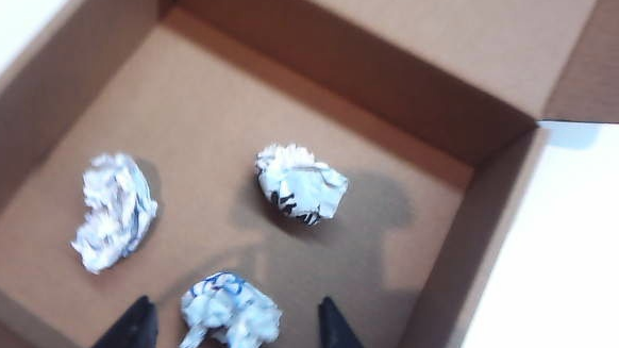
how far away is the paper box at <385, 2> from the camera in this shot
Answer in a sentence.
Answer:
Along the camera's viewing axis, the paper box at <385, 2> is 0.217 meters out.
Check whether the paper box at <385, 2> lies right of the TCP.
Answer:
Yes
